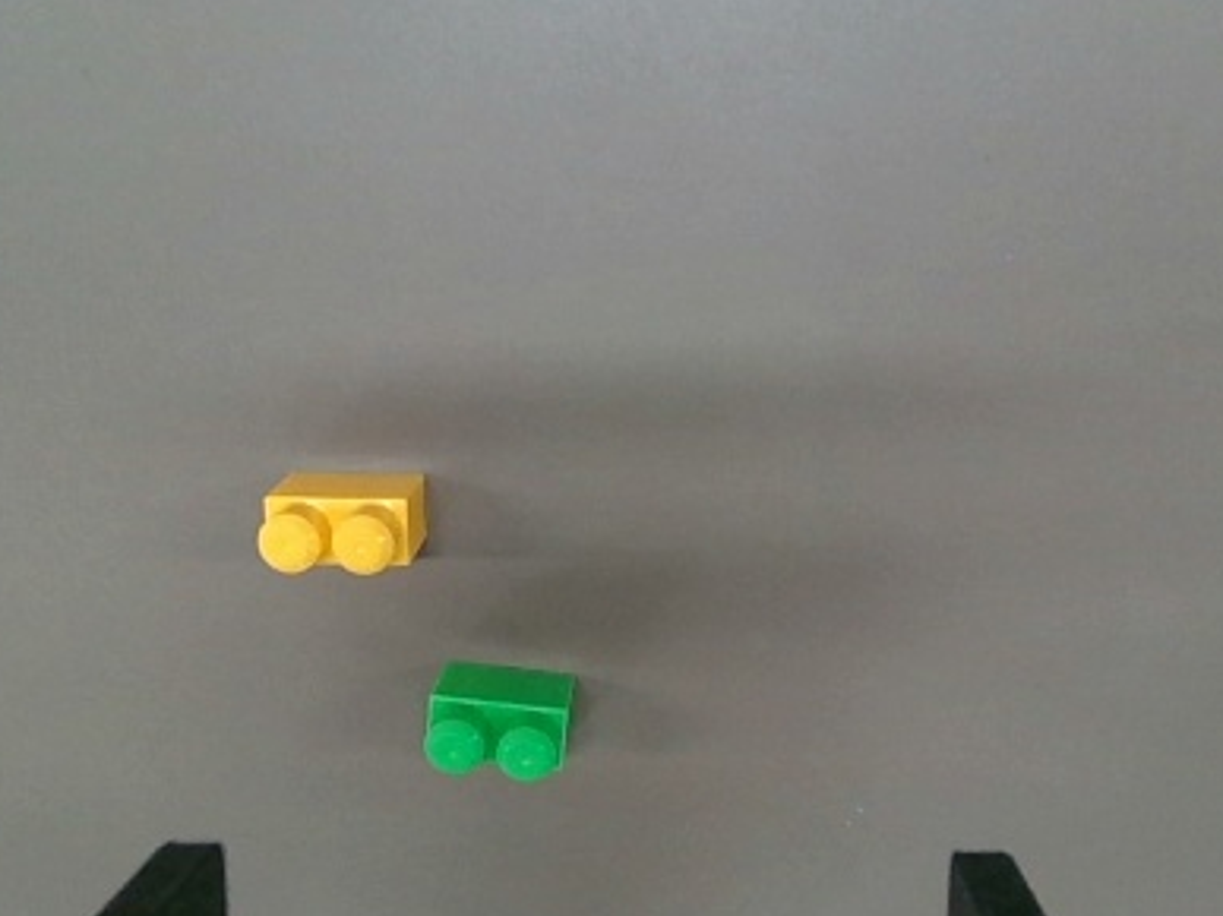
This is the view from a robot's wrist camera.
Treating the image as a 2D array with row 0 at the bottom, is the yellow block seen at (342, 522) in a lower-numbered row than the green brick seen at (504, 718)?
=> No.
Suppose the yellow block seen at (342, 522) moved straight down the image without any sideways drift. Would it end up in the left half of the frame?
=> Yes.
